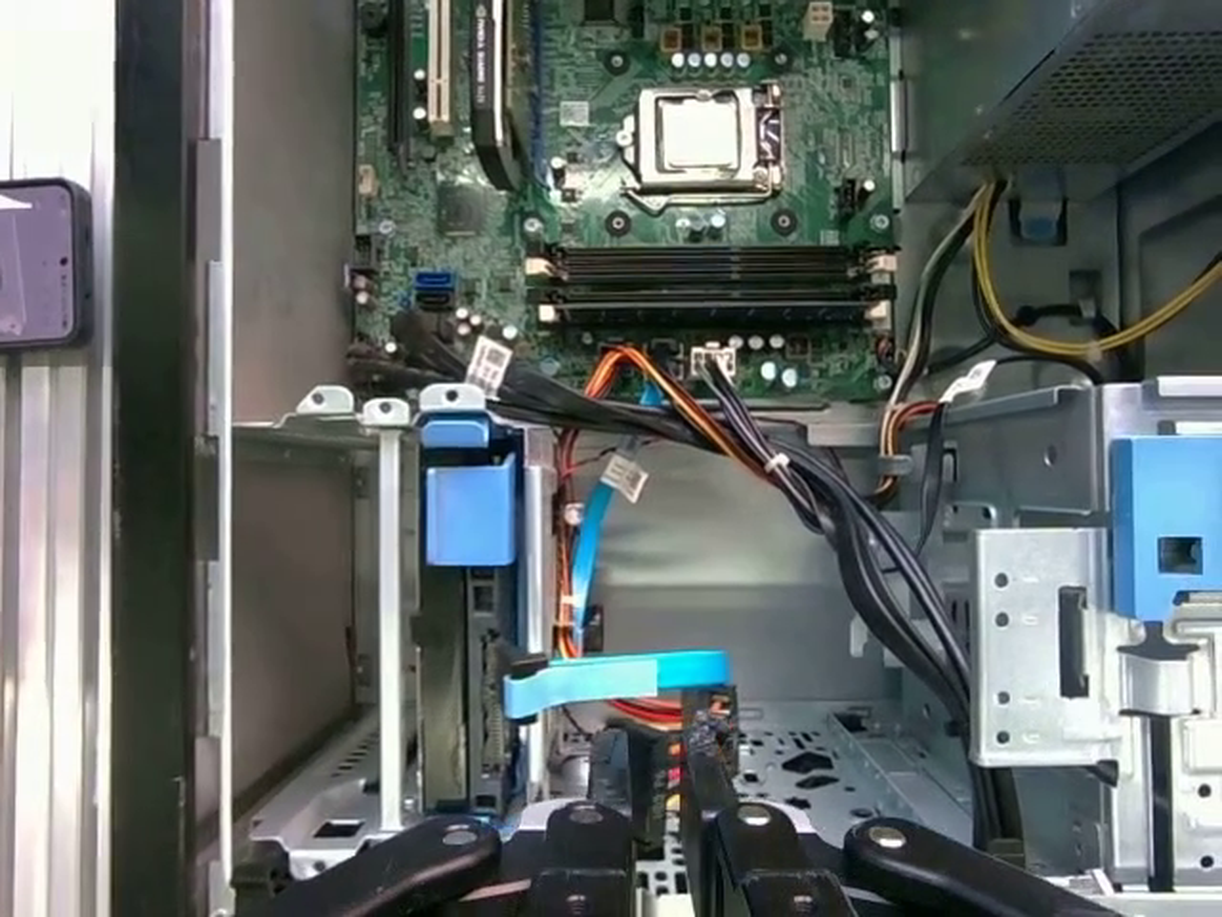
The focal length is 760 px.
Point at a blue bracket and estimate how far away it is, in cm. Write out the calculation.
Position in the image: (1165, 476)
Edges: (1165, 436), (1165, 619)
Size in the image = 619 - 436 = 183 px
True size ≈ 4.5 cm
Depth = focal length · true size / size in the image = 760 · 4.5 / 183 = 18.7 cm
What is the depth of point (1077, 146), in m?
0.293
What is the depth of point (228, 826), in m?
0.191
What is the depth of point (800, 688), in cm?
35.4
